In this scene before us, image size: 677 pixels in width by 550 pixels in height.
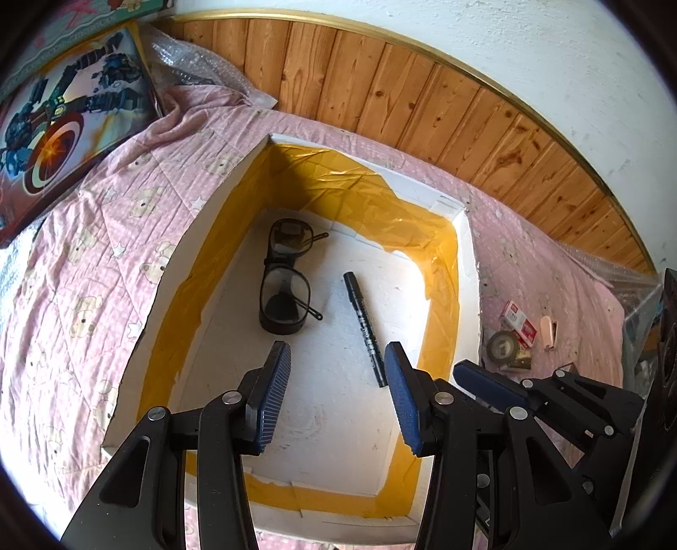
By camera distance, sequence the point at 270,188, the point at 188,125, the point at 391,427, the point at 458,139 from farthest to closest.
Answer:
1. the point at 458,139
2. the point at 188,125
3. the point at 270,188
4. the point at 391,427

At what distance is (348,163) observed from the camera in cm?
24.3

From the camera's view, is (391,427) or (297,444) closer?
(297,444)

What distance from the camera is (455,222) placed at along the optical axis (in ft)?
0.858

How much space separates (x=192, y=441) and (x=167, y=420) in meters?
0.010

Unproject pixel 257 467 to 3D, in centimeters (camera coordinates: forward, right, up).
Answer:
(19.3, -7.3, -17.7)

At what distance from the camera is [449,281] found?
9.64 inches

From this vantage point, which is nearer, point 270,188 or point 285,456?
point 285,456

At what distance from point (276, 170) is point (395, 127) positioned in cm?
31.9

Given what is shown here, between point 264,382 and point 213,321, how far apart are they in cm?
19.3

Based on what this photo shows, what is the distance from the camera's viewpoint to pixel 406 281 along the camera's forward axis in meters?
0.329

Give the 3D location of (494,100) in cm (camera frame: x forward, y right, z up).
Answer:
(32.4, 29.1, 32.7)

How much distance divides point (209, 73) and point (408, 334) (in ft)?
1.983

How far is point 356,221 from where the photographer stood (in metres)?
0.313

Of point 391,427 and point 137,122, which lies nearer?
point 391,427

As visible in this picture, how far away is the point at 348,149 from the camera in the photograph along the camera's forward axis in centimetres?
43.7

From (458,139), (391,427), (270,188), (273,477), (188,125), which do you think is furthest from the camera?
(458,139)

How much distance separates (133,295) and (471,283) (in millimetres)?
353

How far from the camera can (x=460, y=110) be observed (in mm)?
370

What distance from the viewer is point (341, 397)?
245 mm

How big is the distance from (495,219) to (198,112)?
2.076 feet

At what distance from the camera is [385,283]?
321mm

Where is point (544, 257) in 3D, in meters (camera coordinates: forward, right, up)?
(0.452, 0.476, 0.052)
